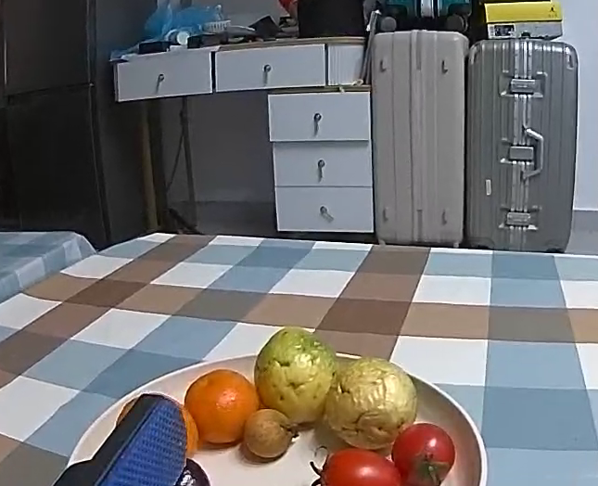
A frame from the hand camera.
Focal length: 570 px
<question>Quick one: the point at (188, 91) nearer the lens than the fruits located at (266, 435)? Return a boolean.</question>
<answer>False</answer>
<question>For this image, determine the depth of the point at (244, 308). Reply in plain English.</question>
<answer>Around 1.7ft.</answer>
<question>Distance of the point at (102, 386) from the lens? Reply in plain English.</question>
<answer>Close to 1.3ft.</answer>
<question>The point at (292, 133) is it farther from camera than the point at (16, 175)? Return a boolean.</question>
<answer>False</answer>
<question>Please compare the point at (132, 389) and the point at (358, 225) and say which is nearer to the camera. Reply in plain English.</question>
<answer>The point at (132, 389) is nearer.</answer>
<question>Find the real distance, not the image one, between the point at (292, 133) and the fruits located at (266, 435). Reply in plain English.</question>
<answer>6.5ft</answer>
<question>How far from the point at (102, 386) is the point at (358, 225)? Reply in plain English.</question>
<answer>It's about 6.1ft.</answer>
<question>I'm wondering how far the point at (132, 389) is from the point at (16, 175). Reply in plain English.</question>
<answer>roughly 8.4ft</answer>
